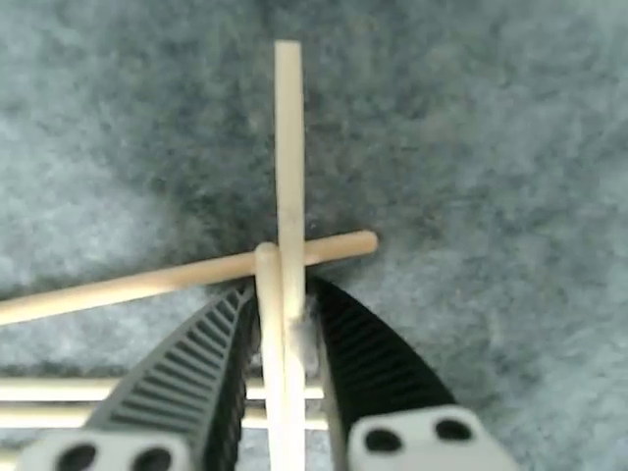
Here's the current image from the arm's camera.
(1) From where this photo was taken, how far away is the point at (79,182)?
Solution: Somewhere near 10.1 cm.
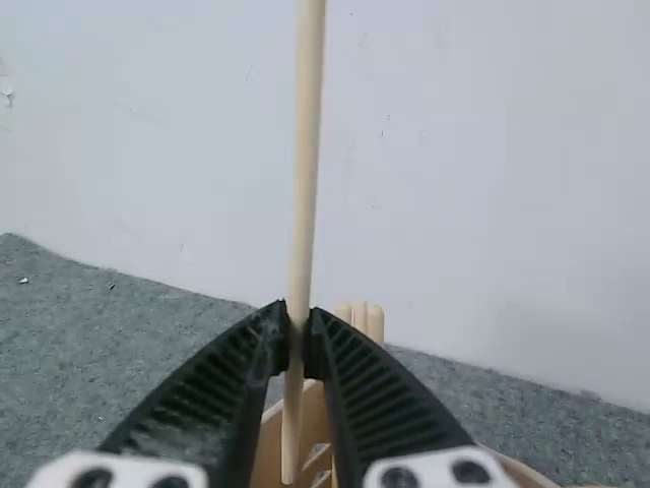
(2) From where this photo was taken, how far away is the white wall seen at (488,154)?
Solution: Somewhere near 29.0 cm.
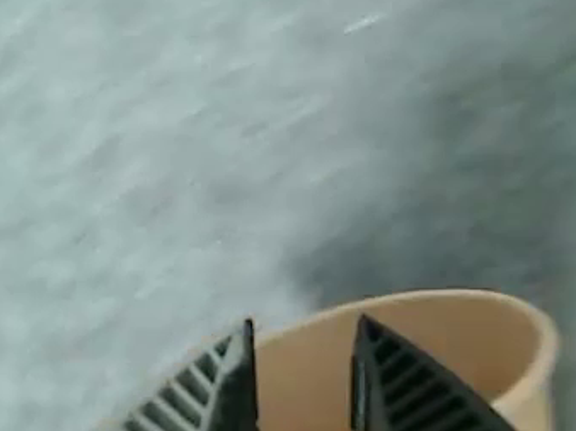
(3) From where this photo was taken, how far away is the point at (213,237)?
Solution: Somewhere near 21.8 cm.
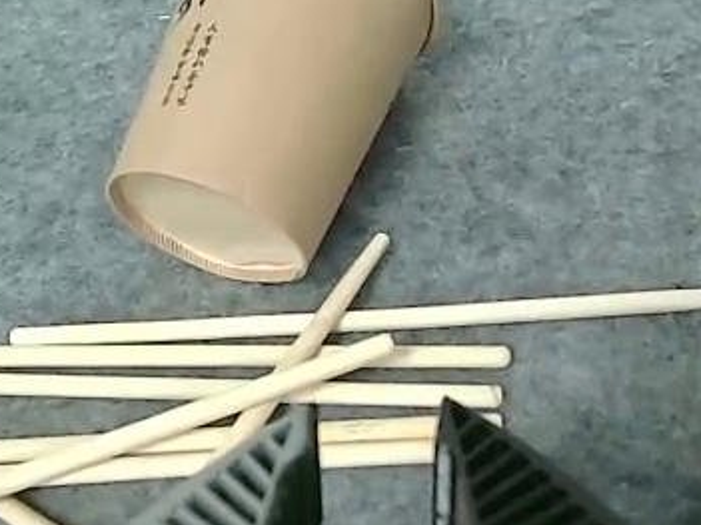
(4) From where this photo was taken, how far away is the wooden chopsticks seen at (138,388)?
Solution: Somewhere near 22.2 cm.
